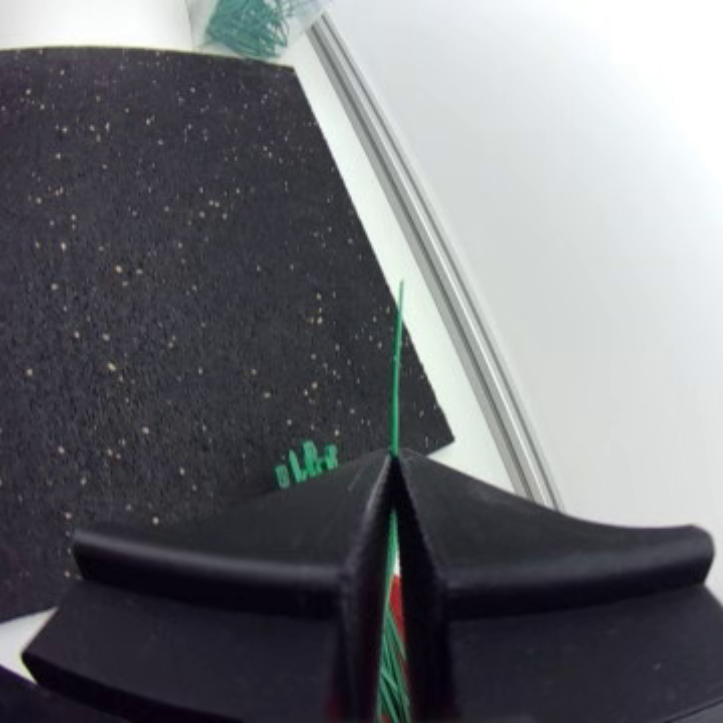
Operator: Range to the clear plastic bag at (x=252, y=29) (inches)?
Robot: Somewhere near 20.7in.
